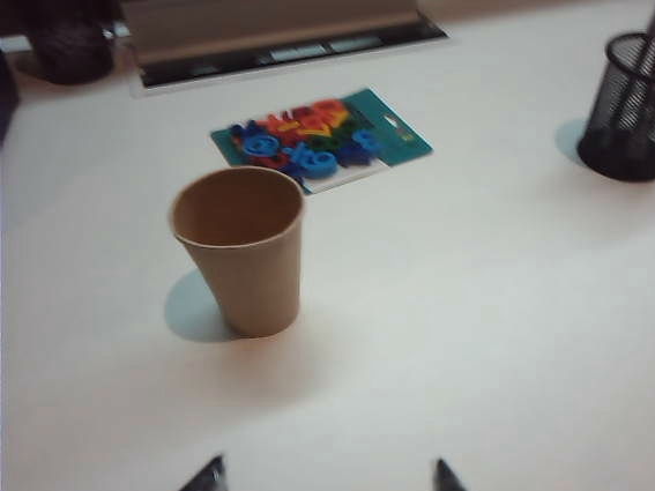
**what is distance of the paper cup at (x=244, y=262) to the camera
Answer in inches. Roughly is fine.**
It's about 11 inches away.

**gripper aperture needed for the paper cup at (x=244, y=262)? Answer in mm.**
Somewhere near 66 millimetres.

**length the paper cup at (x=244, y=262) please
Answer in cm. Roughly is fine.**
It's about 11 centimetres long.

